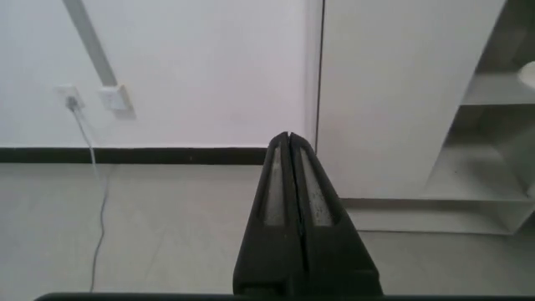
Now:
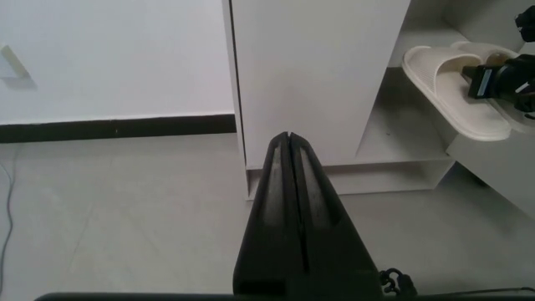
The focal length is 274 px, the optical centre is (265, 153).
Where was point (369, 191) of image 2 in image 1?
[437, 231]
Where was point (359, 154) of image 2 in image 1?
[426, 189]
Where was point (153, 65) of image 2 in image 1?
[233, 101]
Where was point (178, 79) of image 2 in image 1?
[253, 113]
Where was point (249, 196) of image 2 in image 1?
hidden
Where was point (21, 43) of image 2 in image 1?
[134, 82]
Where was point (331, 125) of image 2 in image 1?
[402, 159]
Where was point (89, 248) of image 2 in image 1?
[165, 261]
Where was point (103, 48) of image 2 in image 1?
[195, 87]
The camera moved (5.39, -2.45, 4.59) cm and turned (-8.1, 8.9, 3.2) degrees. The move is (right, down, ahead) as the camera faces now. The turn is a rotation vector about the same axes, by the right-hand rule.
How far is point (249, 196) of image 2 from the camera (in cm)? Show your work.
In image 1: hidden, so can't triangulate
Depth ≈ 61.4 cm
